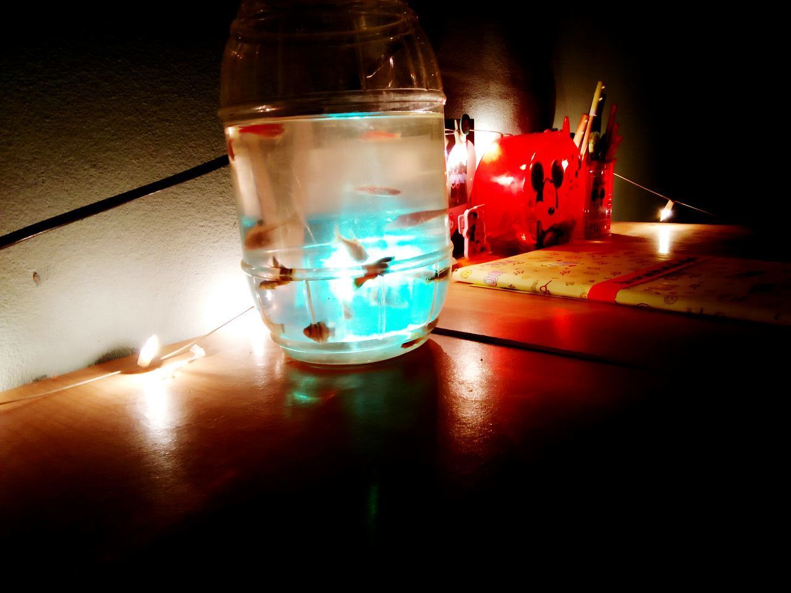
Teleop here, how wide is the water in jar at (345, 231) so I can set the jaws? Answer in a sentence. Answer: Width-wise, the water in jar at (345, 231) comes in at 139 millimeters.
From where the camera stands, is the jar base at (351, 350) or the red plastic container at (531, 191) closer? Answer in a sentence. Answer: Between the red plastic container at (531, 191) and the jar base at (351, 350), the nearer to the camera turns out to be the jar base.
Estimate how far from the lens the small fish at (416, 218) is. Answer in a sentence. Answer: The range from the camera to the small fish at (416, 218) is 409 millimeters.
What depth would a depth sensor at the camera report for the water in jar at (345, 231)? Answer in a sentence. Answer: Along the camera's viewing axis, the water in jar at (345, 231) is 389 millimeters out.
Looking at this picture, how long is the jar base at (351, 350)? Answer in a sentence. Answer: The actual length of the jar base at (351, 350) is close to 81 millimeters.
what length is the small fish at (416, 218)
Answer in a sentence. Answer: In real life, the small fish at (416, 218) is about 35 millimeters long.
